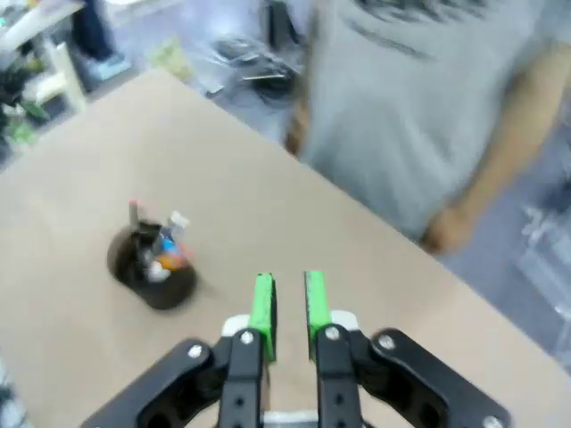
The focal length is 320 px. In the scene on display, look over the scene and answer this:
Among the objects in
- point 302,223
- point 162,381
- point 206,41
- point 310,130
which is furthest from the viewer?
point 206,41

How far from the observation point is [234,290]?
408 millimetres

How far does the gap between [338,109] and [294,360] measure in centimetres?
37.7

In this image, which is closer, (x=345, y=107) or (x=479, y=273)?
(x=345, y=107)

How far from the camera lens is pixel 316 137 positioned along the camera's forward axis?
57.4 cm

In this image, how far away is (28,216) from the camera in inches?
19.20

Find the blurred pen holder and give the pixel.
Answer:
[150, 272]

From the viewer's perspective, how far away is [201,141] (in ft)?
1.867

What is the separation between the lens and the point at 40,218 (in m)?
0.483

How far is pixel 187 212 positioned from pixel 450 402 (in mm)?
461

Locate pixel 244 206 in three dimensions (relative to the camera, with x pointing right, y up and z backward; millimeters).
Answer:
(-63, 21, -483)

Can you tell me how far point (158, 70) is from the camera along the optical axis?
735mm

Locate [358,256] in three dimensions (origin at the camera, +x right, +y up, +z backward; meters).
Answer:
(0.097, -0.049, -0.428)

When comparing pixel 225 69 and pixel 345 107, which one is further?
pixel 225 69

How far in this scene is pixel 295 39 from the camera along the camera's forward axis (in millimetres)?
2084

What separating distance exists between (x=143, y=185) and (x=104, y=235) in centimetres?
10.9

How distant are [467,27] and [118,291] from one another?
1.879ft

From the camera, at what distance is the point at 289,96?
1771 mm
